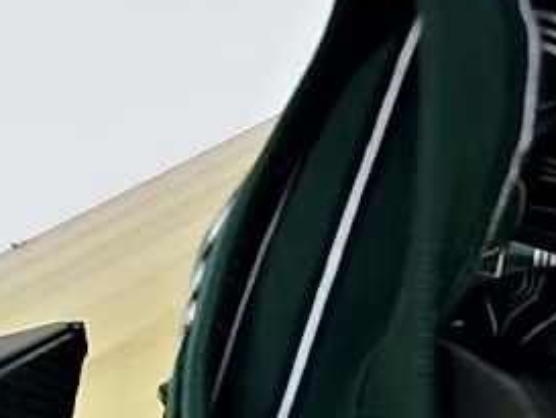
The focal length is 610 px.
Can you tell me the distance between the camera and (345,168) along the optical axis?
0.11 metres

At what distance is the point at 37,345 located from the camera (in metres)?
0.08

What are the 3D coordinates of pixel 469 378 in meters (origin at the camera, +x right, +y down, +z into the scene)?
(0.023, 0.020, 0.074)

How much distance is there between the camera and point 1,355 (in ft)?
0.24

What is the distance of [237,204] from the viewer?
112 millimetres

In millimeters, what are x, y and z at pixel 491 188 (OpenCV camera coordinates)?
(32, -3, 97)

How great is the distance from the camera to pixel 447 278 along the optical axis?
9.3cm

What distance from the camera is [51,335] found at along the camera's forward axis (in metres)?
0.09

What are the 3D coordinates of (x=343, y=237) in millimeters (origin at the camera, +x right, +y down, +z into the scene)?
(11, 5, 106)

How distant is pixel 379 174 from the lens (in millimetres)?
105

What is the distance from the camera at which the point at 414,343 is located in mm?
89

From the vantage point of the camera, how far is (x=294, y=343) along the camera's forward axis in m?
0.10
